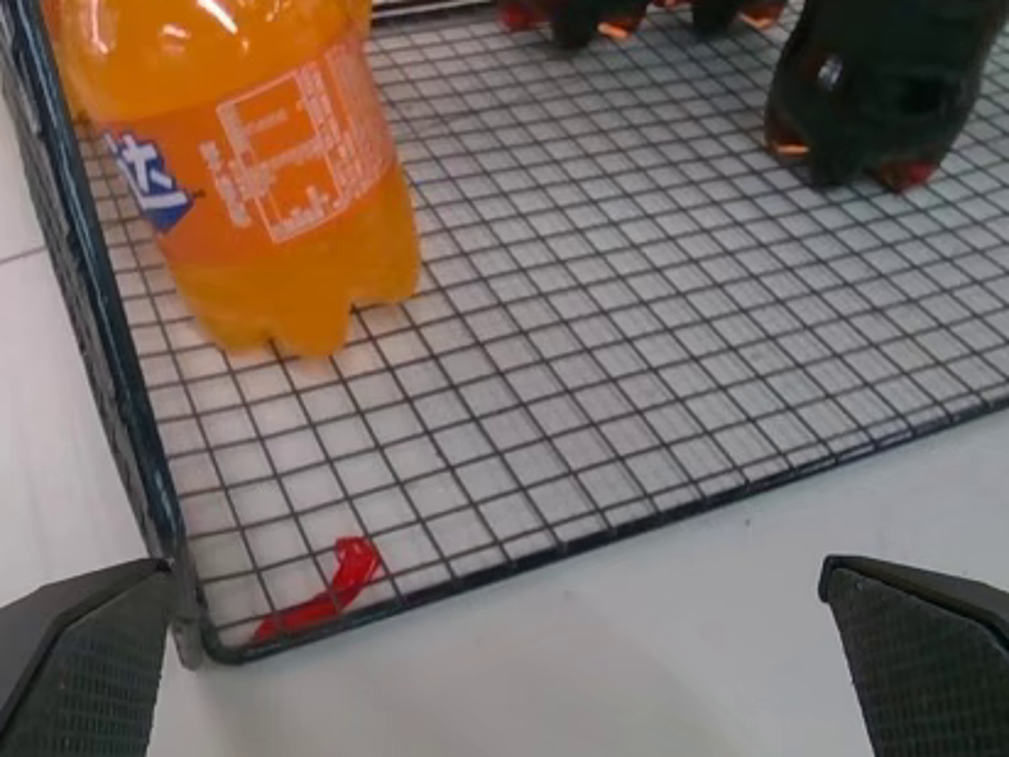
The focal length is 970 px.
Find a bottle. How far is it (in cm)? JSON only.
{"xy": [211, 52], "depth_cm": 19.1}
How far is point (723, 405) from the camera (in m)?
0.243
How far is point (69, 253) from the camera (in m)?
0.124
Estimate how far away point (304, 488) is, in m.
0.226
